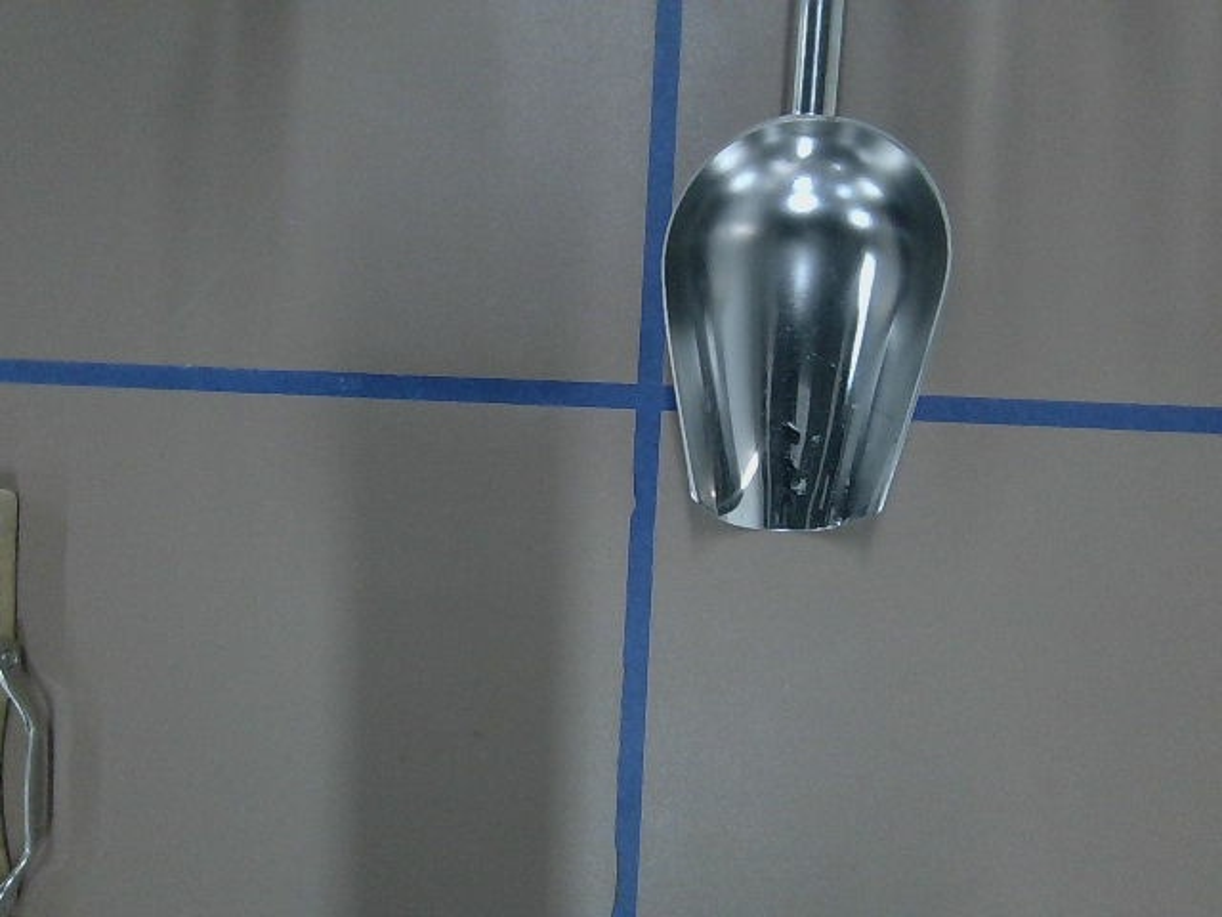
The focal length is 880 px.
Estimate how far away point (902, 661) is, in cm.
34.2
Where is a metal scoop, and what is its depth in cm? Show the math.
Pixel: (808, 237)
Edges: (665, 264), (948, 264)
Apparent size = 948 - 665 = 283 px
Actual size ~ 9.8 cm
Depth = focal length * actual size / apparent size = 880 * 9.8 / 283 = 30.5 cm
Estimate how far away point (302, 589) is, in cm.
35.9
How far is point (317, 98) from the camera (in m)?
0.352
